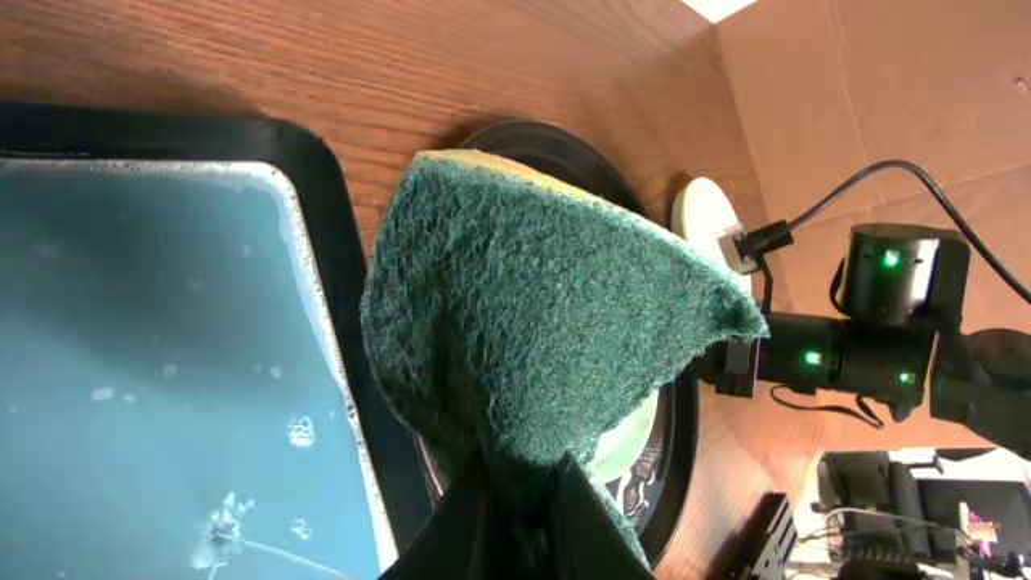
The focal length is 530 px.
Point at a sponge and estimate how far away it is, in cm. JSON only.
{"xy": [545, 305], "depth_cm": 8.5}
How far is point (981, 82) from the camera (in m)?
0.700
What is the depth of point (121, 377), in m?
0.197
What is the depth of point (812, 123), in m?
0.851
